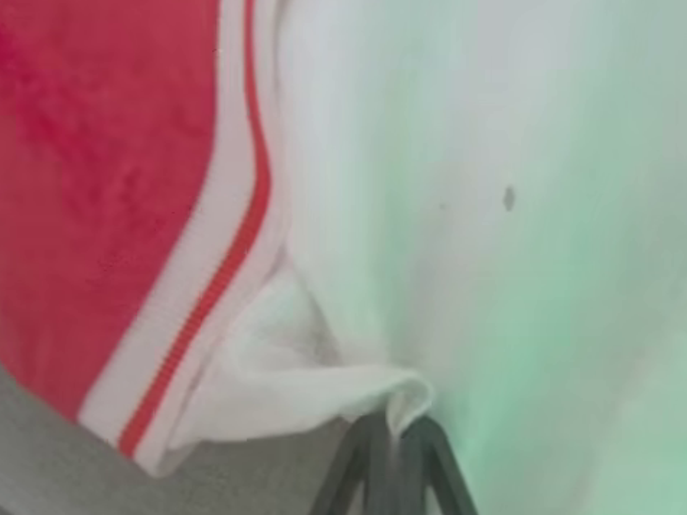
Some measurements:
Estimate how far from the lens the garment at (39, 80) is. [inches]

The garment at (39, 80) sits about 4.7 inches away.

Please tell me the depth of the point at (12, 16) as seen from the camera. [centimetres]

12.2 centimetres from the camera.

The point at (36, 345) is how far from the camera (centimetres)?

Looks like 11.9 centimetres.

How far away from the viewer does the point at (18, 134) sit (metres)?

It's 0.120 metres away.

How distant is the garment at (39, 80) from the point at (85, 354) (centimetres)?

Straight line: 4.5 centimetres.

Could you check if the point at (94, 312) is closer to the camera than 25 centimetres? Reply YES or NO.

YES

